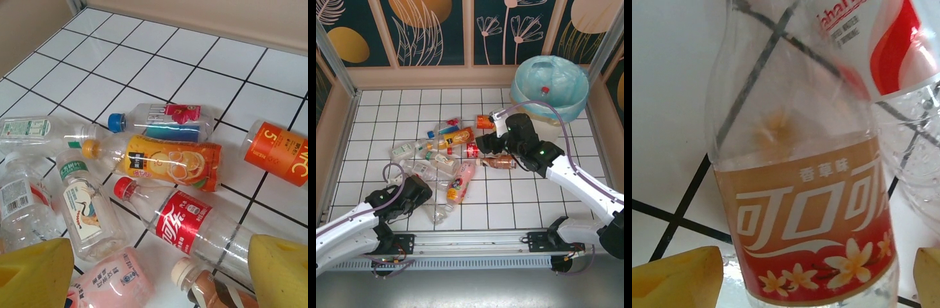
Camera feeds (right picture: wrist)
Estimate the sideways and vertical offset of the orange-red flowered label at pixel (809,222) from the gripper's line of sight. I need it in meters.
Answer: left by 0.003 / up by 0.024
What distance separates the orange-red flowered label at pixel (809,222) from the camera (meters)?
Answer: 0.075
